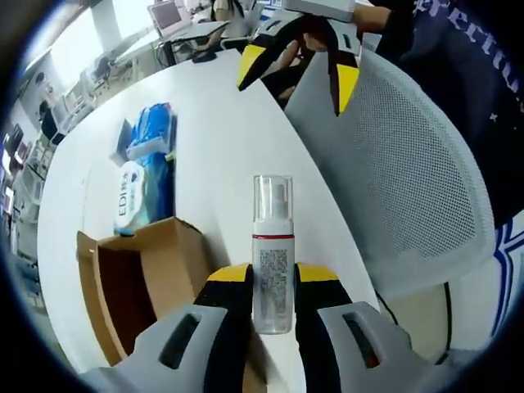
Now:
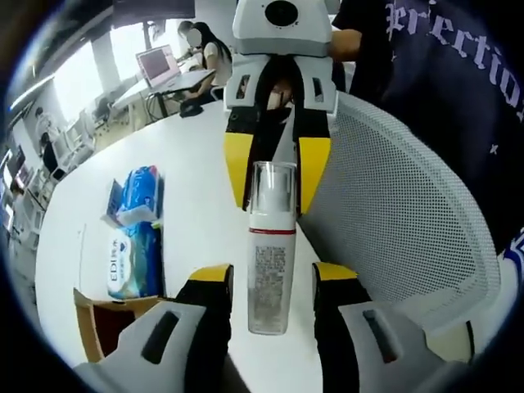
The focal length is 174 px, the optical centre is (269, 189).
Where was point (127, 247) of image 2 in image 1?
[139, 176]
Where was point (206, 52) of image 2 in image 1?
[216, 6]
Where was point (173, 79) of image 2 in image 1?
[184, 29]
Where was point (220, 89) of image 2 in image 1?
[231, 42]
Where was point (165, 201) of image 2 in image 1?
[178, 137]
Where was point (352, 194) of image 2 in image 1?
[367, 138]
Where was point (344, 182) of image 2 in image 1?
[360, 126]
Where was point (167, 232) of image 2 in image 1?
[180, 164]
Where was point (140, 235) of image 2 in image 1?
[153, 165]
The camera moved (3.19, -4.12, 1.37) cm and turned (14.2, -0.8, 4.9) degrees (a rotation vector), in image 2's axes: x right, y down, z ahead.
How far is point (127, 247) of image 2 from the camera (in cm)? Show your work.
Same point in image 1: (139, 176)
Lens distortion: too large to triangulate
Depth by eye ≈ 19.3 cm
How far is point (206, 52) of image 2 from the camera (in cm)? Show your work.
Same point in image 1: (216, 6)
Lens distortion: too large to triangulate
Depth by eye ≈ 108.3 cm
